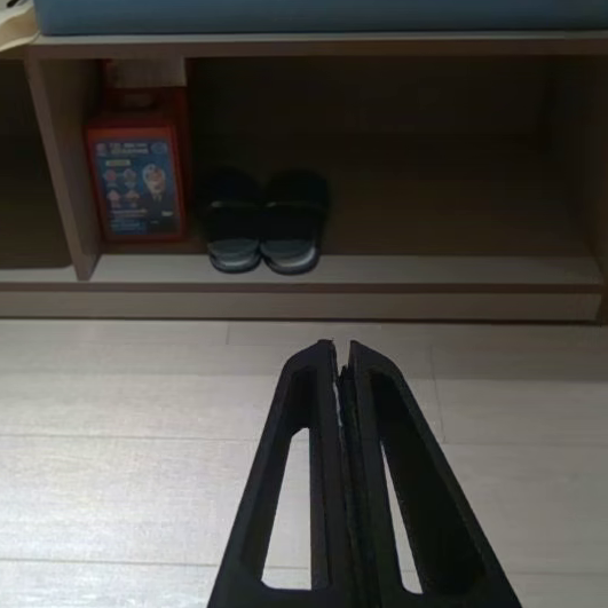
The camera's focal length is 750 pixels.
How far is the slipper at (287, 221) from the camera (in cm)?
119.8
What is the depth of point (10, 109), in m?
1.466
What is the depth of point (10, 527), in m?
0.909
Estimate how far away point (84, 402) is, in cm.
106.0
